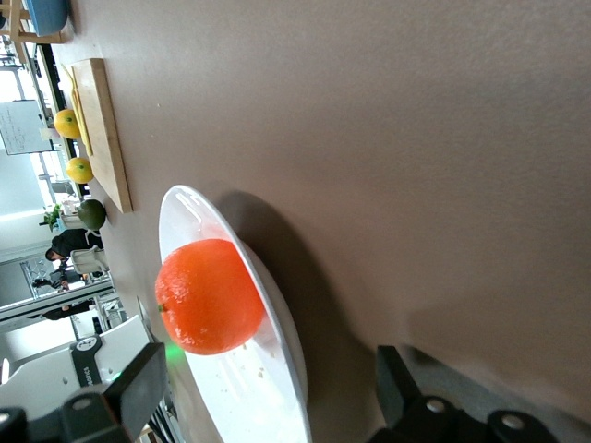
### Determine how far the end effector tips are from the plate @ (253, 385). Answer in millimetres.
Looks like 143 millimetres.

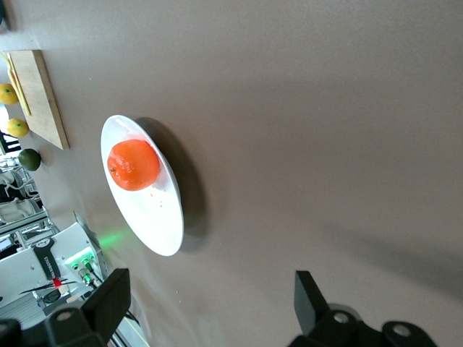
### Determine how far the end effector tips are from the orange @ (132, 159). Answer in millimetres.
Looks like 255 millimetres.

